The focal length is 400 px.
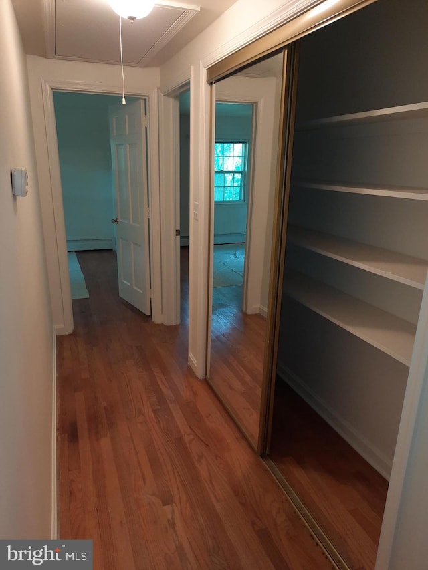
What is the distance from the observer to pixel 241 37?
1.92 meters

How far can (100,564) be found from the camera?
5.32 feet

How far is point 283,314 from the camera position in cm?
293

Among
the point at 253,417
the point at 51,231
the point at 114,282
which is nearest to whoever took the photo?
the point at 253,417

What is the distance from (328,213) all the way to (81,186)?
5445 mm

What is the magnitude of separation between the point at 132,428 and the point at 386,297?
167 cm

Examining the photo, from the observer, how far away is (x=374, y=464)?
2.17m

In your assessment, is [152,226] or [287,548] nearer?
[287,548]

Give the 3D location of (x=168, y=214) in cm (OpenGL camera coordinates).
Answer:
(-42, 65, -362)

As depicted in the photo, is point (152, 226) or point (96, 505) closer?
point (96, 505)

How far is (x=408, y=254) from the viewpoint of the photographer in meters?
1.87

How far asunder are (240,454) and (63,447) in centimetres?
101

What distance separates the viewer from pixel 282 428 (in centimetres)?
247

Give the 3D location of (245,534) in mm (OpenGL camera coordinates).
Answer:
(139, -1119, -1770)

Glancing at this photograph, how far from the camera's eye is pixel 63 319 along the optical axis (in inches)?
144

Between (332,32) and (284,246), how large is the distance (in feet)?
4.31

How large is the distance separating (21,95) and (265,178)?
1421mm

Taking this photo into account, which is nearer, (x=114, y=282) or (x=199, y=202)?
(x=199, y=202)

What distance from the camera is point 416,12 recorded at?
1.69m

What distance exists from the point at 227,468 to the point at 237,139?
1.84 m

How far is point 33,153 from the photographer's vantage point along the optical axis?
2887mm

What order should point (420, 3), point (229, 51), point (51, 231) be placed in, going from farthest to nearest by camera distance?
1. point (51, 231)
2. point (229, 51)
3. point (420, 3)

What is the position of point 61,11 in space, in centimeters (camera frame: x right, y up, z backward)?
(-80, 144, -208)
